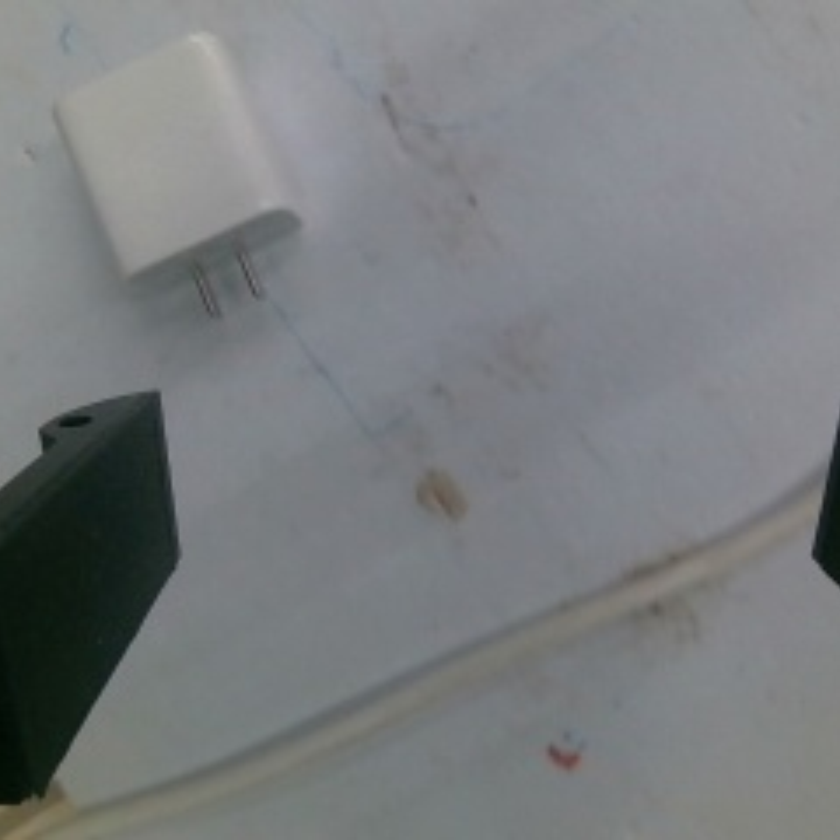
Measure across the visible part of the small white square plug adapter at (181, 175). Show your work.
Real span ≈ 5.0 cm
Endpoints: (130, 67), (221, 260)
Apparent span = √((221 − 130)² + (260 − 67)²) = 213 px
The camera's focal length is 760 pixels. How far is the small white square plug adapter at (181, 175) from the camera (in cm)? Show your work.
Distance = focal length × real span / apparent span = 760 × 5.0 / 213 = 17.8 cm
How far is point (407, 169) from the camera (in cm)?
20.7
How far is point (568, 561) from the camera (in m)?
0.206
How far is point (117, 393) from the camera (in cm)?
21.4
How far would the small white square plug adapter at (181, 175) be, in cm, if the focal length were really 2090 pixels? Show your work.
Distance = focal length × real span / apparent span = 2090 × 5.0 / 213 = 49.1 cm
